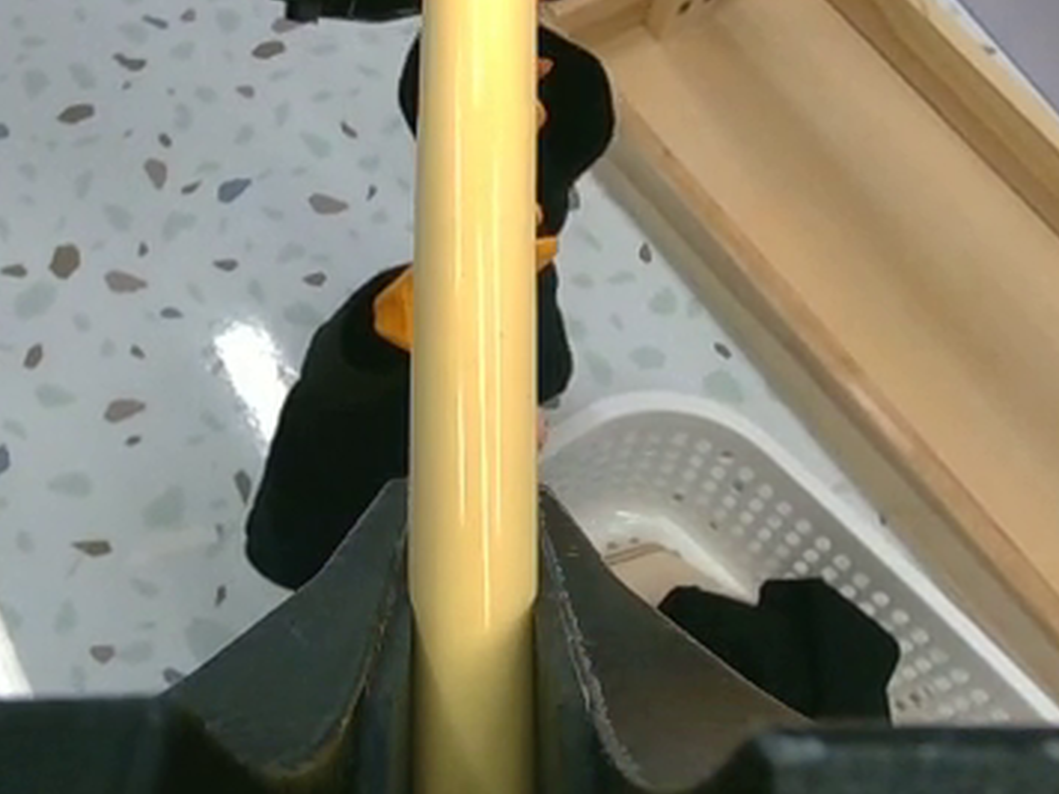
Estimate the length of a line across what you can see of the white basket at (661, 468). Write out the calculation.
Actual size ≈ 24.3 cm
Opposite edges: (563, 421), (1056, 708)
Apparent size = sqrt((1056 - 563)^2 + (708 - 421)^2) = 570 px
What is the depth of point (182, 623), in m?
0.548
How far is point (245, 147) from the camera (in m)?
0.671
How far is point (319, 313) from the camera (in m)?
0.629
